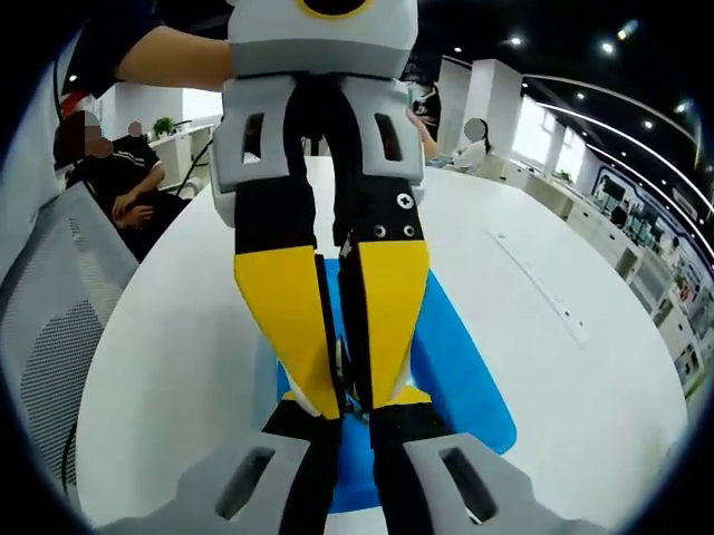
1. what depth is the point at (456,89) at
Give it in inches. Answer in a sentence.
The point at (456,89) has a depth from the camera of 121 in.
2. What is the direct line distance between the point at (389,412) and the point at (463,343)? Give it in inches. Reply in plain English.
Straight-line distance, the point at (389,412) to the point at (463,343): 4 in.
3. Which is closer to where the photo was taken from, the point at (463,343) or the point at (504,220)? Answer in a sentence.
Checking the point at (463,343) against the point at (504,220), the one with less depth is the point at (463,343).
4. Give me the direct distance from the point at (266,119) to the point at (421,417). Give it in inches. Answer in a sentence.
The actual distance between the point at (266,119) and the point at (421,417) is close to 5 in.
